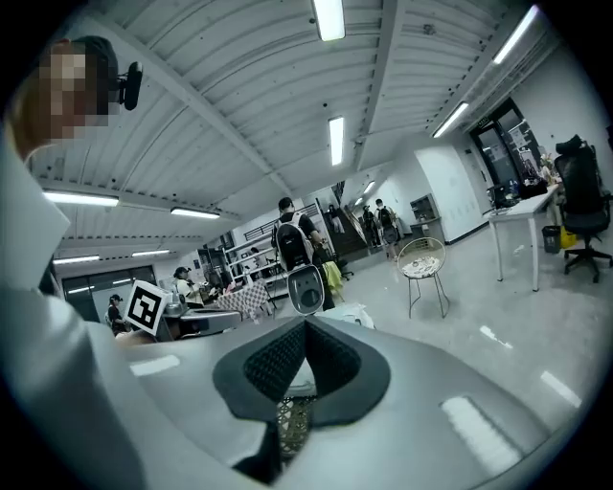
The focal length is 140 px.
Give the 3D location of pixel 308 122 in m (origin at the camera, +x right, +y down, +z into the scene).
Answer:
(0.042, -1.898, 1.802)

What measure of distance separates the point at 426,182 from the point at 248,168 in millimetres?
3979

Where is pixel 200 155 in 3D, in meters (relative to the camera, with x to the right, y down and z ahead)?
(-1.543, -1.334, 1.631)

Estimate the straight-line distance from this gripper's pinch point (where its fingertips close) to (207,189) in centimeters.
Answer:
329.3

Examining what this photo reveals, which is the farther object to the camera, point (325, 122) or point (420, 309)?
point (325, 122)

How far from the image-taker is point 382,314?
1593mm

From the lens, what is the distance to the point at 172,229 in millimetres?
3152

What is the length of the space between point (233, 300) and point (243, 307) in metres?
0.267

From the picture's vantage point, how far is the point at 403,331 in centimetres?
114.9

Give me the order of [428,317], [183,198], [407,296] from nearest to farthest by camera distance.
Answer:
[428,317], [407,296], [183,198]

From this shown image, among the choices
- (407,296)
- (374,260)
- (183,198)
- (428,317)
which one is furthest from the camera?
(374,260)

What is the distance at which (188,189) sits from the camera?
7.136ft

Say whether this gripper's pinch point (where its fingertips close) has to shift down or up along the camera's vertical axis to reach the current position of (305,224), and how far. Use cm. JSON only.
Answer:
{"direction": "up", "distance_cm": 29.0}

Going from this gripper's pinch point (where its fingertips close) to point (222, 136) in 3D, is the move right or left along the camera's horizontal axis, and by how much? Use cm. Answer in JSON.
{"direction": "left", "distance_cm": 112.2}

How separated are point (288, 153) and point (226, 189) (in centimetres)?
151.4

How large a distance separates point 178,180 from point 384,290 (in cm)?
390.1

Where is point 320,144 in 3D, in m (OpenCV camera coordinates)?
(0.272, -1.956, 2.415)

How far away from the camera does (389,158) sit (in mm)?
3550

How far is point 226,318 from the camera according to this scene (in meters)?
0.200

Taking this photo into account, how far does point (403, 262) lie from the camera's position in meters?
2.984

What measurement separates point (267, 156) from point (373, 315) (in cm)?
301.7

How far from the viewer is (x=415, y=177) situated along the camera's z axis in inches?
117.78

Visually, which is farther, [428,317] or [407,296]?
[407,296]

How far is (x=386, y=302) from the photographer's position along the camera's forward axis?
1.799 meters

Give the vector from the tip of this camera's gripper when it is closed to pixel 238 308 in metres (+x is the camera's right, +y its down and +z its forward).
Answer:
(-1.283, 1.128, 2.366)

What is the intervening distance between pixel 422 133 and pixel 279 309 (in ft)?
18.489

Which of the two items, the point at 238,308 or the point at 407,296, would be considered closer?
the point at 407,296
